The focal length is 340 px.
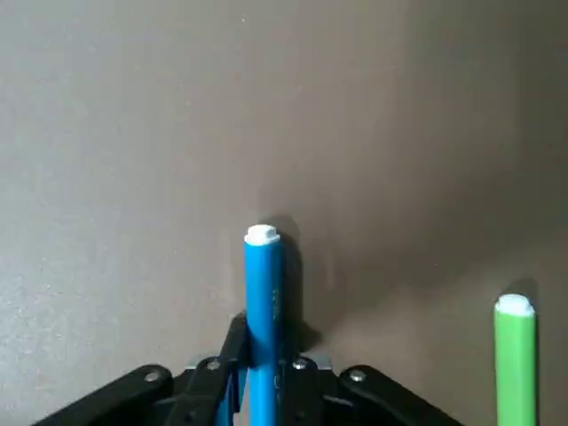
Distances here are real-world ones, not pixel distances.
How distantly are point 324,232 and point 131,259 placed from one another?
0.08 m

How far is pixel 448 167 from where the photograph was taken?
150mm

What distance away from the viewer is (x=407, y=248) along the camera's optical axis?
15.4cm

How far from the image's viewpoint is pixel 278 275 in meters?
0.14

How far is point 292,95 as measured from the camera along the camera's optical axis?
0.14 meters

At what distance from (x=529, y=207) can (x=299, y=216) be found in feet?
0.34

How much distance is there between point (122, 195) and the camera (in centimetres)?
14.4

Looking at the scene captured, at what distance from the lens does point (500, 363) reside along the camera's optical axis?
15.8 cm

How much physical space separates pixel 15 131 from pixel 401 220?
0.544 ft

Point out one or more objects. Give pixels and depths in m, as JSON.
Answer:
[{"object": "blue marker", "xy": [263, 319], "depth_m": 0.136}]

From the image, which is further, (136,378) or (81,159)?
(81,159)

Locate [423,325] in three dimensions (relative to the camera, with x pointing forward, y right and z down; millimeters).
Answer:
(159, 64, 51)

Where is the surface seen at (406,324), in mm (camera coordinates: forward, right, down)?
(158, 56, 51)

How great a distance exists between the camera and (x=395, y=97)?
5.71 inches

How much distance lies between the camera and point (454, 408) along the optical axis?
165mm

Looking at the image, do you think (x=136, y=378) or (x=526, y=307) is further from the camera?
(x=526, y=307)

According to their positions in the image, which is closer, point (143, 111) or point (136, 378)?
point (136, 378)

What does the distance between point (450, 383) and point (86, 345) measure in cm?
16.9
